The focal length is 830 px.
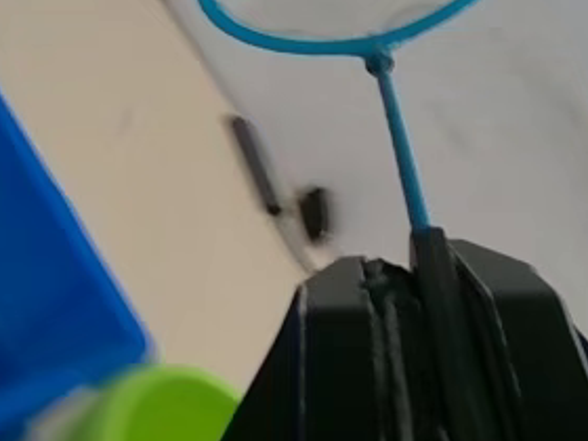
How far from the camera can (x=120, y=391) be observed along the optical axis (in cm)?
25.6

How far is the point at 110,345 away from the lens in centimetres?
30.5

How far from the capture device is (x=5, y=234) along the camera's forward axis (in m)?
0.328

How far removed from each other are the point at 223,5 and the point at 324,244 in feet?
1.553

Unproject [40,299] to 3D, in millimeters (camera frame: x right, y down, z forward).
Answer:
(-100, 31, 323)

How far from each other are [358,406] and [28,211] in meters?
0.282

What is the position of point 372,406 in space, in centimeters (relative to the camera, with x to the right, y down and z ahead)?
(0.6, 1.4, 6.3)

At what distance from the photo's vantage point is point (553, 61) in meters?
0.595

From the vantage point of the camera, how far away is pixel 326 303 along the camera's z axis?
0.074 m

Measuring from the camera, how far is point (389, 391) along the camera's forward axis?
67 millimetres

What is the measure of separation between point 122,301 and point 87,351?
23 millimetres

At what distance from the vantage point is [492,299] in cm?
7.3

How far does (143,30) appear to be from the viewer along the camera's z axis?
66.1cm

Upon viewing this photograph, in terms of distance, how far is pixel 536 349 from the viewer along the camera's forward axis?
0.222ft

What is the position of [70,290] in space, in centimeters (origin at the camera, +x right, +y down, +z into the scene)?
(-8.6, 2.7, 31.8)
